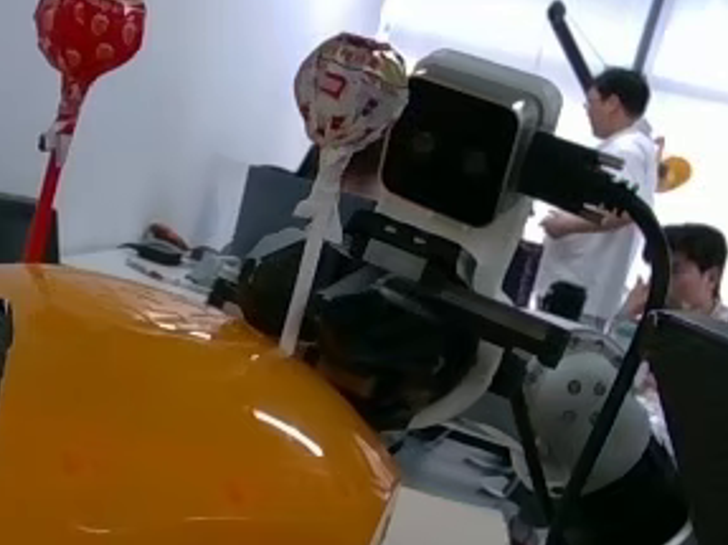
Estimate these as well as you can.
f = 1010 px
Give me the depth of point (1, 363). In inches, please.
4.0 in.

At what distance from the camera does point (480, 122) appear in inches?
11.9 in.

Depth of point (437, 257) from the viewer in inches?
12.0 in.

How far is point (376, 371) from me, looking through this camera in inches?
10.7 in.

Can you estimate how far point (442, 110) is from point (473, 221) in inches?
1.4 in.

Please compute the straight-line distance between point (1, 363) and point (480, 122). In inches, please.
8.7 in.

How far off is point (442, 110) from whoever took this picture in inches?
12.0 in.

